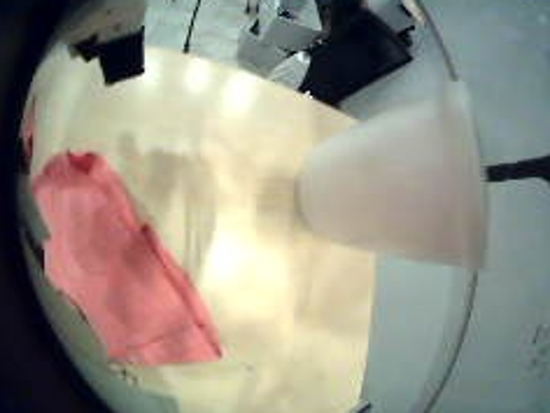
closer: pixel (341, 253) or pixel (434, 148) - pixel (434, 148)
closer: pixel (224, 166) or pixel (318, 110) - pixel (224, 166)
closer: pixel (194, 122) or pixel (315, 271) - pixel (194, 122)
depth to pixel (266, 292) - 22.7 cm
